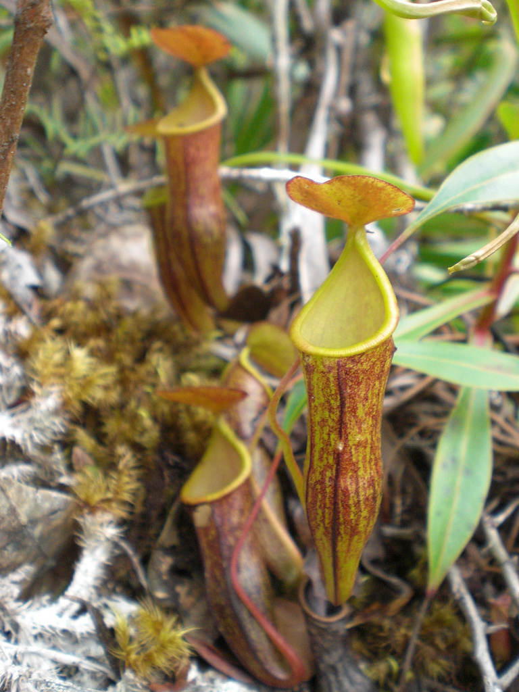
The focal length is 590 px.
> Teleop here, how wide is the long narrow leaf at (459, 482) so I can set the jaws?
22mm
> Which has more distance from the camera: the pitcher plant at (345, 376) or the long narrow leaf at (459, 482)?
the long narrow leaf
> The pitcher plant at (345, 376) — how long is it?
134mm
